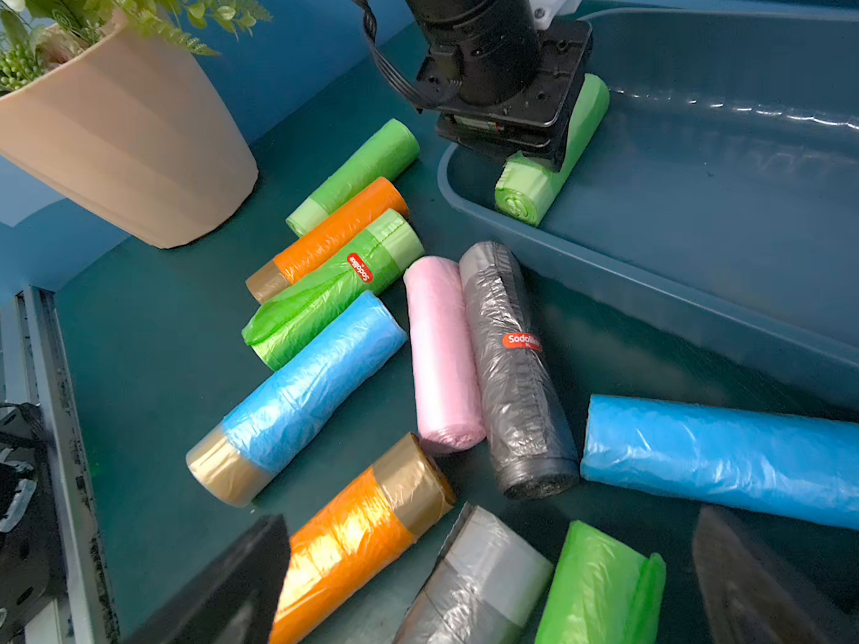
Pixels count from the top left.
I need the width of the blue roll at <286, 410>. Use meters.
0.044 m
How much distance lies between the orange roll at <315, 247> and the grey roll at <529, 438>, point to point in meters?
0.249 m
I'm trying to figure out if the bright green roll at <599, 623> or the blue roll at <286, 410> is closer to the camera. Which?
The bright green roll
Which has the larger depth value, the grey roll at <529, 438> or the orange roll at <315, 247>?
The orange roll
